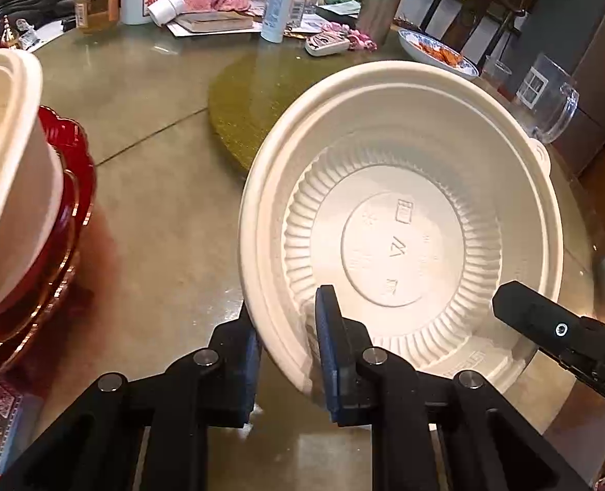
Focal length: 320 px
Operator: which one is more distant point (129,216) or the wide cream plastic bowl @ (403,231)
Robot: point (129,216)
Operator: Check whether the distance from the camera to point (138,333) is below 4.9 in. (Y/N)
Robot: N.
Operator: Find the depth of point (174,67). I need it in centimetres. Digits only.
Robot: 33.8
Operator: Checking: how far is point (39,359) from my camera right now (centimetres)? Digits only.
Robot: 14.3
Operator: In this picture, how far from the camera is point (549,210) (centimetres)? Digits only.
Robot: 11.7
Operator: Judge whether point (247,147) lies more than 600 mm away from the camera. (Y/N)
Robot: N.
